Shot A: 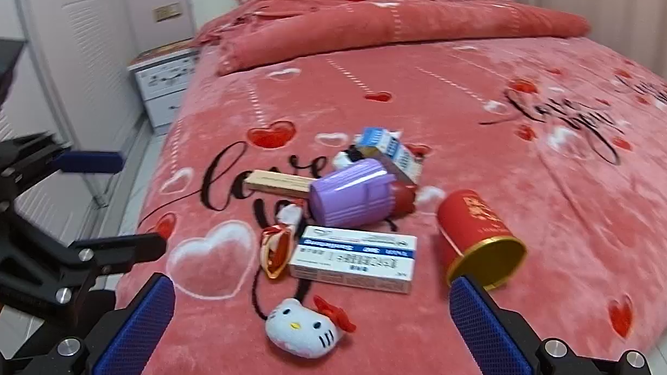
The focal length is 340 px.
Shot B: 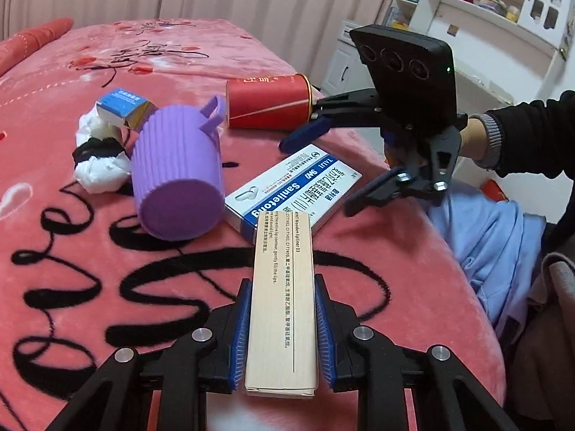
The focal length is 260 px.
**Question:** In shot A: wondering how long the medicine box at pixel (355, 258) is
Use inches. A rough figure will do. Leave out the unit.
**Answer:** 4

